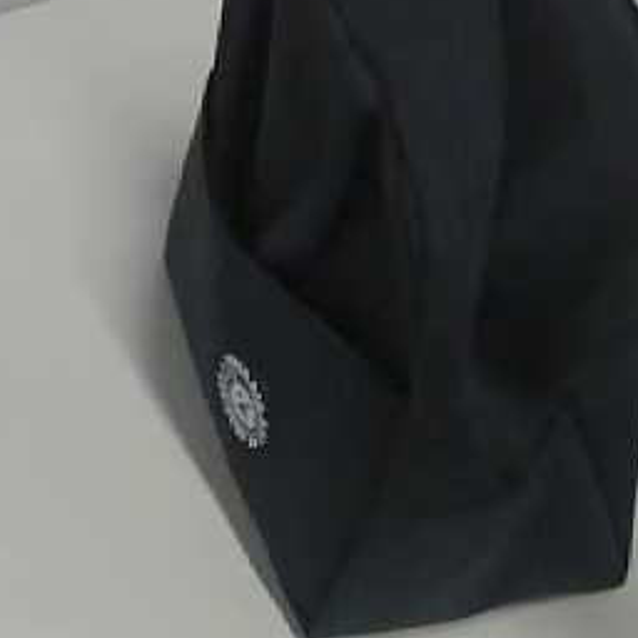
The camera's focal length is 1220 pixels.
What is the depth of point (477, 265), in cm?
33.2
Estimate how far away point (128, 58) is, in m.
0.62
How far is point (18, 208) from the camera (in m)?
0.56
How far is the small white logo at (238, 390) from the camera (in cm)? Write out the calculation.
Real size ≈ 3.3 cm
Endpoints: (226, 354), (257, 446)
Apparent size = √((257 - 226)² + (446 - 354)²) = 97 px
Depth = focal length · real size / apparent size = 1220 · 3.3 / 97 = 41.5 cm
